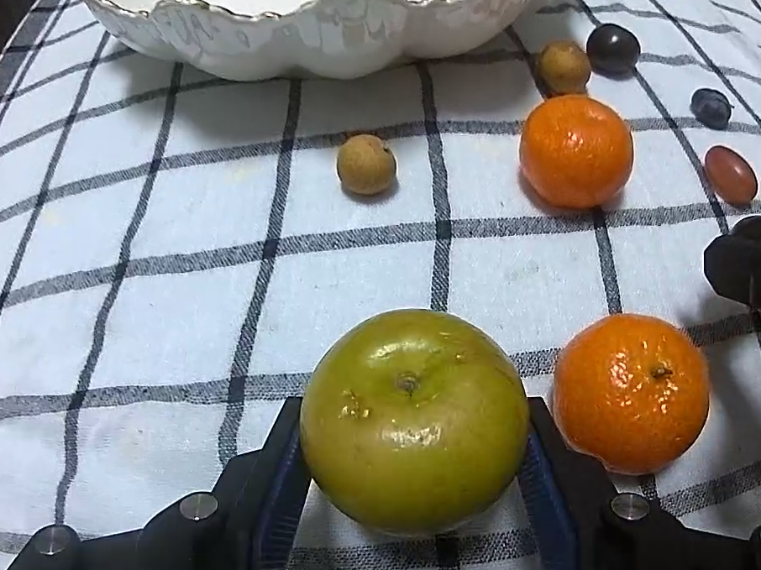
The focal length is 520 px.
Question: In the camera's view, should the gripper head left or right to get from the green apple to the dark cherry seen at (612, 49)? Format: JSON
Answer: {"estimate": "right"}

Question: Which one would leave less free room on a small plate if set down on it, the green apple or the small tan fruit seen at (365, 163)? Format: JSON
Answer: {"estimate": "the green apple"}

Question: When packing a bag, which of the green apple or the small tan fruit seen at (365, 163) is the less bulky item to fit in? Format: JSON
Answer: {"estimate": "the small tan fruit"}

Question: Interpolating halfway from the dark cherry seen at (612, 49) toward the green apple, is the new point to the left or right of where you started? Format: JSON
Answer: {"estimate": "left"}

